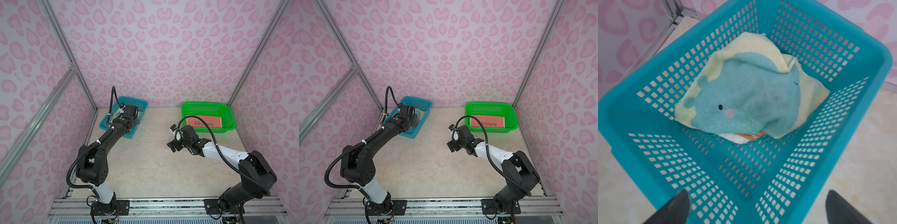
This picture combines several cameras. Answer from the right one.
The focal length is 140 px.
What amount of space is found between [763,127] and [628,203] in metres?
0.248

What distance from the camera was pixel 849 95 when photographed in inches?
8.57

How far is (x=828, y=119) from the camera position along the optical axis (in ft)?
0.721

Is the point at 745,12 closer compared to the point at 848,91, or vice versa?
the point at 848,91

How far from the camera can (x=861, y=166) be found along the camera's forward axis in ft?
0.821

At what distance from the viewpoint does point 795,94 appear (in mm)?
256

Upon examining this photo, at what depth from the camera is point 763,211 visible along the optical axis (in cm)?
18.4

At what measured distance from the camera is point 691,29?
22.5cm

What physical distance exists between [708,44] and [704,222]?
0.787 ft

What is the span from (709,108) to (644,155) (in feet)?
0.358

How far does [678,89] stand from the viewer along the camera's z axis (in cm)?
25.0

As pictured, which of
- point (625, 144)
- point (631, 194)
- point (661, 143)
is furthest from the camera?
point (631, 194)

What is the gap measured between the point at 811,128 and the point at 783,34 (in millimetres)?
199

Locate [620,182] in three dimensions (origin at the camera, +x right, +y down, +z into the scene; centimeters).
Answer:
(-21.4, 11.2, 25.3)

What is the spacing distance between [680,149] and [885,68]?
0.340 metres

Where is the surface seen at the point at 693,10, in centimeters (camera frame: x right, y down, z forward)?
(-14.6, -26.1, 41.2)

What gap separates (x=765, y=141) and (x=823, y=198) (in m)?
0.135

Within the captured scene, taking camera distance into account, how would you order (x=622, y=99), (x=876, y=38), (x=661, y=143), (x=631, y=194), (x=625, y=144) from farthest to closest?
(x=876, y=38) > (x=631, y=194) > (x=661, y=143) > (x=622, y=99) > (x=625, y=144)

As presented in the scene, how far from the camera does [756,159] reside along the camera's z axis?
0.256 m

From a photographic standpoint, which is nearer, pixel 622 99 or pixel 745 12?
pixel 622 99

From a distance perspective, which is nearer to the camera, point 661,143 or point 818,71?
point 661,143

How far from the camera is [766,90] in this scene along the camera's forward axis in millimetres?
246

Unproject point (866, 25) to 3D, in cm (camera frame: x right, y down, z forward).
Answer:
(22.6, -15.4, 26.1)
